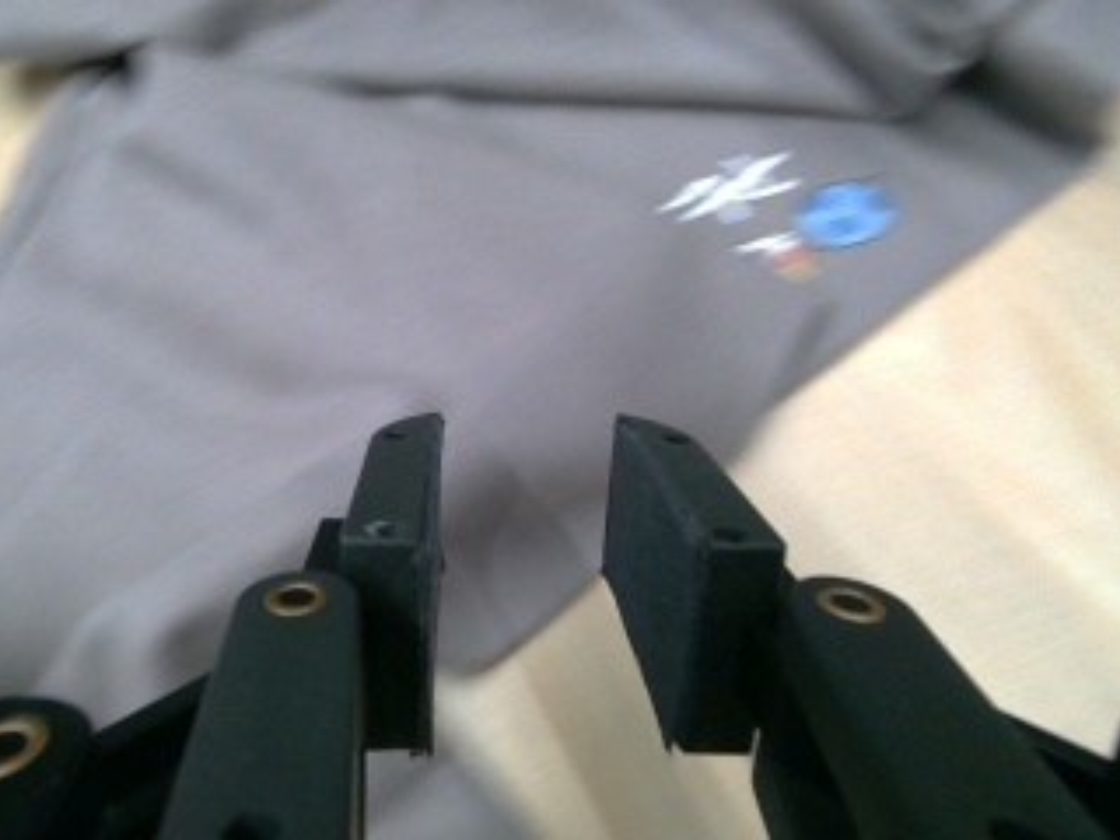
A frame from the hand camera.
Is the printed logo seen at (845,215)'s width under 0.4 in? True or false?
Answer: false
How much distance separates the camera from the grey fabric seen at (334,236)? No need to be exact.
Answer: 8 in
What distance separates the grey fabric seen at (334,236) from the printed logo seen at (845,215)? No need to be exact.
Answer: 5 in
